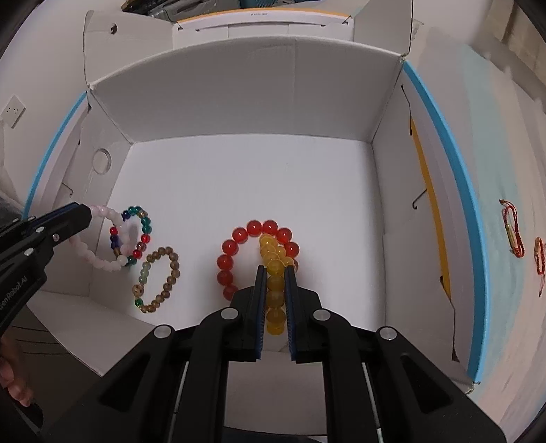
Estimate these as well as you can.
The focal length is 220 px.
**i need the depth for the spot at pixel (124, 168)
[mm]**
236 millimeters

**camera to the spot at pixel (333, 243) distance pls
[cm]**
18.5 centimeters

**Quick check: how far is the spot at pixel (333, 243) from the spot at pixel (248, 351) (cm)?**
13.9 centimeters

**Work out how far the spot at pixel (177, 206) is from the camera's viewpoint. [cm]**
20.9 centimeters

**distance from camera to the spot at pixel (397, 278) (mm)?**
149 millimeters

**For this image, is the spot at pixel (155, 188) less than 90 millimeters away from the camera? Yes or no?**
no

